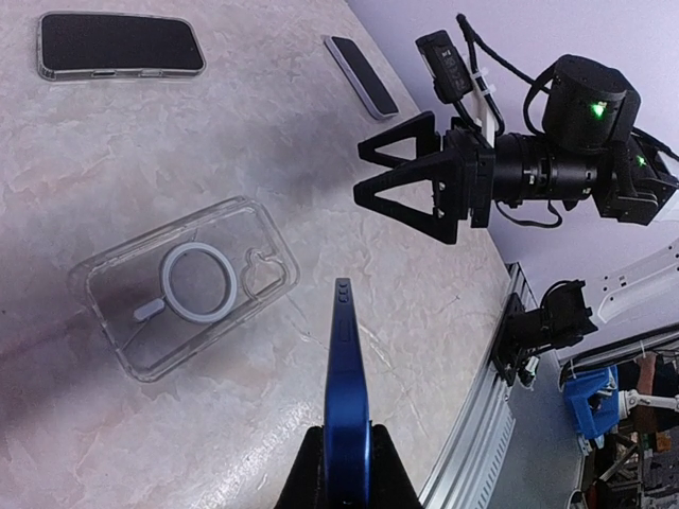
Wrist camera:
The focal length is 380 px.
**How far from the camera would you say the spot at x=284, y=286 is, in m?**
about 0.289m

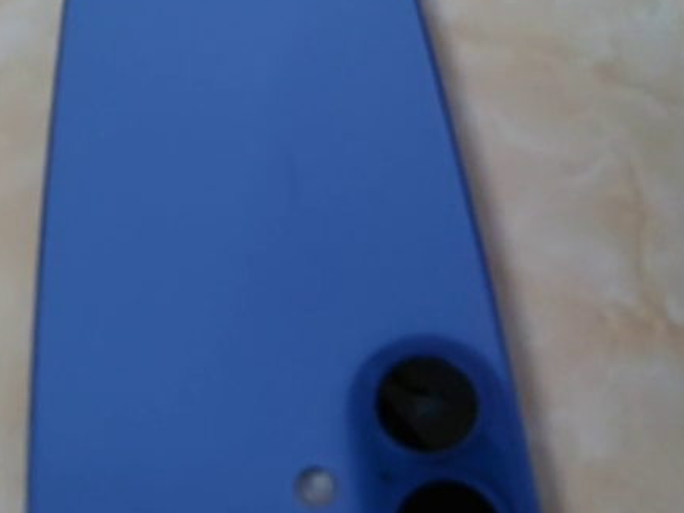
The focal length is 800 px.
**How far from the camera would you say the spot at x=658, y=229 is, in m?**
about 0.132m

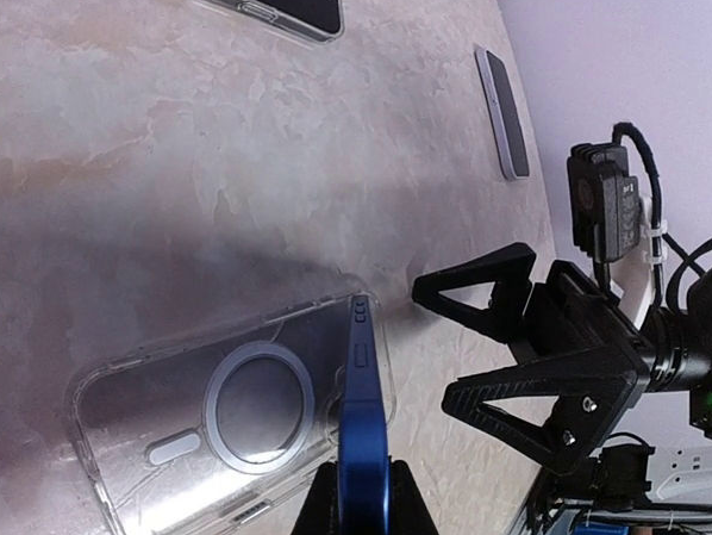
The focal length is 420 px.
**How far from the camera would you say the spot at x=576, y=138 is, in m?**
about 0.586m

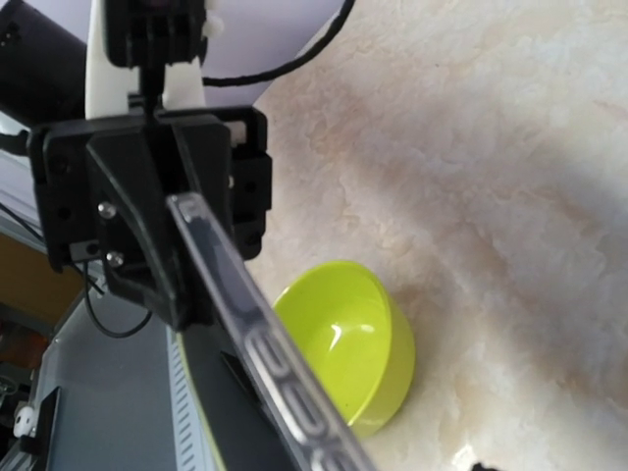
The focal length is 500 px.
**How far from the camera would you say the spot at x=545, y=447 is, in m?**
about 0.211m

